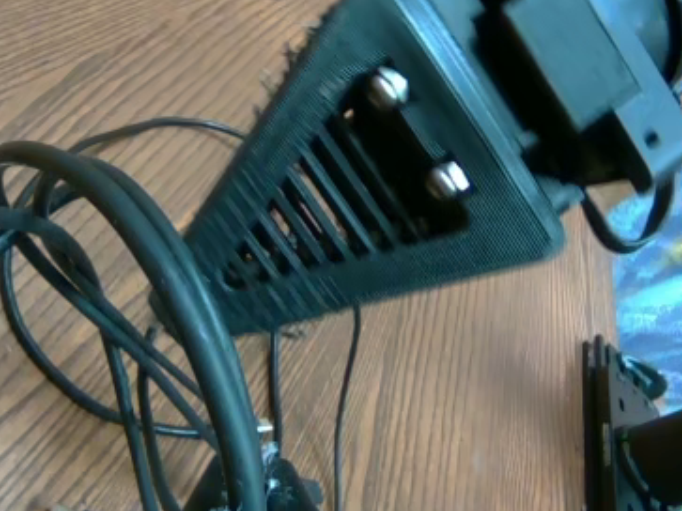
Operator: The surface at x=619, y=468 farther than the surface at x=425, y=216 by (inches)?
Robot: ~14.5 inches
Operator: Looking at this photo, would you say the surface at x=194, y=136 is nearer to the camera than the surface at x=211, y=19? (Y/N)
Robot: Y
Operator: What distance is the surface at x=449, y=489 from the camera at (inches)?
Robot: ~15.5 inches
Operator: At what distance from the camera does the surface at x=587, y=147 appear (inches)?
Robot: ~5.0 inches
